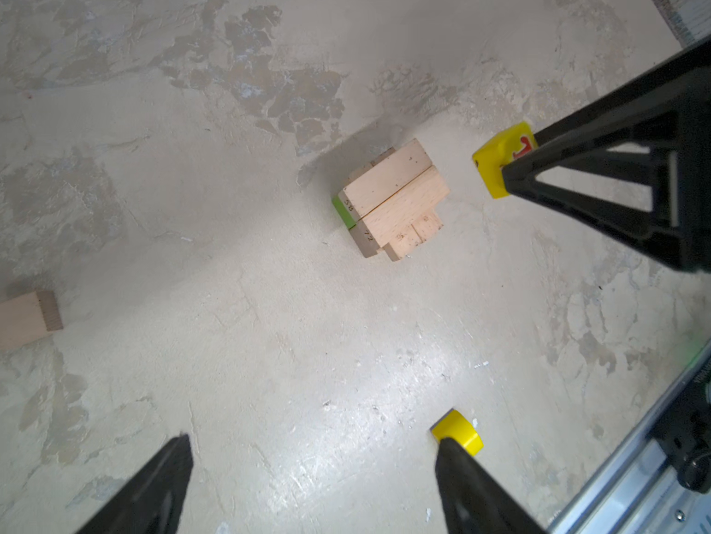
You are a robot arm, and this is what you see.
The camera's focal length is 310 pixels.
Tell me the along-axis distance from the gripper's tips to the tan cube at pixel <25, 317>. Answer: 11.2cm
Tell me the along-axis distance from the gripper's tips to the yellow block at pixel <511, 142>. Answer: 11.7cm
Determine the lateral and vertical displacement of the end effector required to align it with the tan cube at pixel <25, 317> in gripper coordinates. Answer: Left: 19.6cm, down: 4.9cm
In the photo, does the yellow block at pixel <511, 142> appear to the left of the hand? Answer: No
